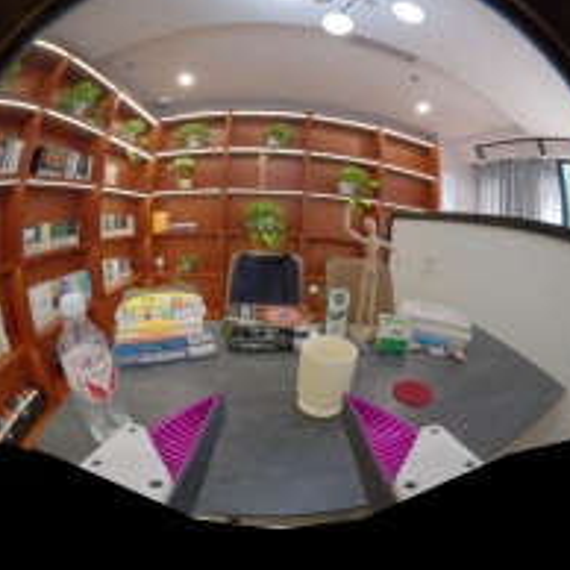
Prompt: Is the camera closer to the grey table at (274, 453) than to the small red lid at (412, 392)? Return a boolean.
Response: true

Prompt: Is the camera closer to the surface at (192, 280) than to the cream paper cup at (324, 374)? Return a boolean.
Response: false

Prompt: Is the camera closer to the surface at (236, 174) than to the red-and-white label at (89, 377)? Return a boolean.
Response: false

Prompt: Is the camera closer to the surface at (192, 148) than to the surface at (145, 339)? Return a boolean.
Response: false

Prompt: Is the camera closer to the surface at (315, 213) than to the surface at (409, 233)? Return a boolean.
Response: false

Prompt: Does the surface at (280, 406) sit beyond the 0.7 m mark from the camera? Return a boolean.
Response: false

Prompt: Between the surface at (315, 213) and the cream paper cup at (324, 374), how far is it? Give it in meters. Use a full sentence.
Response: The straight-line distance between the cream paper cup at (324, 374) and the surface at (315, 213) is 2.424 m.

